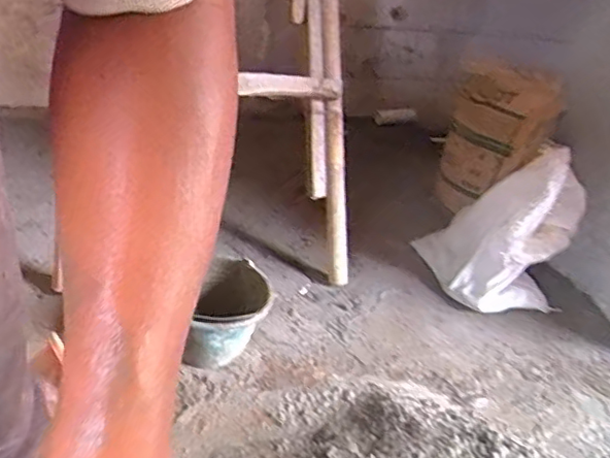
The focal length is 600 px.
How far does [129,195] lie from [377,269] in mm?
1313

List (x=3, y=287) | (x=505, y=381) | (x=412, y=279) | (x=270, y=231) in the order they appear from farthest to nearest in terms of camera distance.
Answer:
(x=270, y=231), (x=412, y=279), (x=505, y=381), (x=3, y=287)

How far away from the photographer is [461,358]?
4.265ft

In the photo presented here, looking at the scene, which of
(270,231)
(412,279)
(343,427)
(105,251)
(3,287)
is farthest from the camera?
(270,231)

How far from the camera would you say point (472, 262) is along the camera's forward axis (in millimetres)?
1425

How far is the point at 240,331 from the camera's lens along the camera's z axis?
1.174m

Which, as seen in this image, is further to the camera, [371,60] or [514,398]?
[371,60]

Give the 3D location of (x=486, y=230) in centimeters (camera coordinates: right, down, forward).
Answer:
(42.6, 0.4, 140.7)

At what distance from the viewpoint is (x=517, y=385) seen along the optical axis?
1231mm

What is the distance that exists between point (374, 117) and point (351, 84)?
150 mm

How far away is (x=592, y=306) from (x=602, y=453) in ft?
1.341

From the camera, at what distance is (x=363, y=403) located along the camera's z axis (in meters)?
1.167

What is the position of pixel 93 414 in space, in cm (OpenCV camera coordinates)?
(-8.3, 7.3, 23.6)

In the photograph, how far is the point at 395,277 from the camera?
1.520 meters

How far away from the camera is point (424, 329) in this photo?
1.370m

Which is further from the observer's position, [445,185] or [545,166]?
[445,185]

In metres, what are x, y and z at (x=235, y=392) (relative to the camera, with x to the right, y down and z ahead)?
(-0.137, 0.323, 1.187)

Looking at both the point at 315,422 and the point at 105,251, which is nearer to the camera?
the point at 105,251

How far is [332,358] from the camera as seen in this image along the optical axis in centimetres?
128.6

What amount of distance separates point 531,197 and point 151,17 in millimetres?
1162

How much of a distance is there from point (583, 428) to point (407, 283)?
526 mm

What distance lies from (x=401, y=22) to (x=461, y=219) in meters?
0.853

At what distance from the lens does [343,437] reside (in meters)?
1.061
